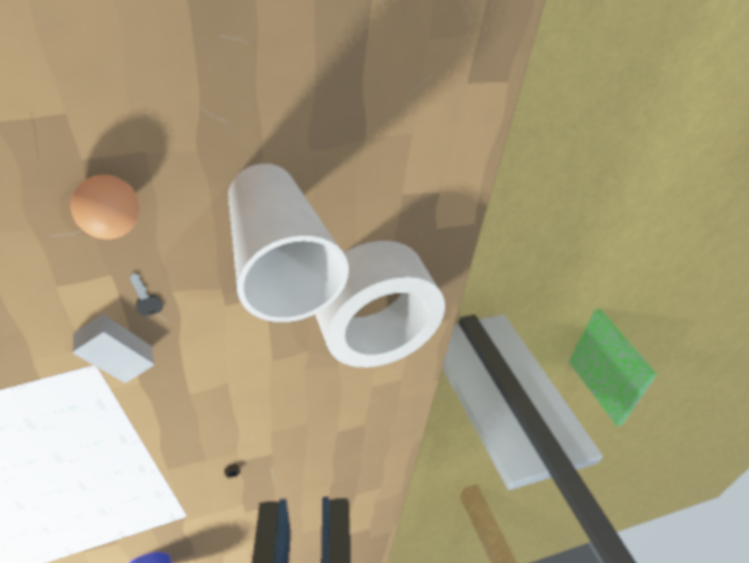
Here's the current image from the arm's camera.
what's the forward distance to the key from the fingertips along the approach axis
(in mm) 303 millimeters
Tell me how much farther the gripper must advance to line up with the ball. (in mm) 250 millimeters
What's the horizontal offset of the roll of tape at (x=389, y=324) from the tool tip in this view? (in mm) right 51 millimeters
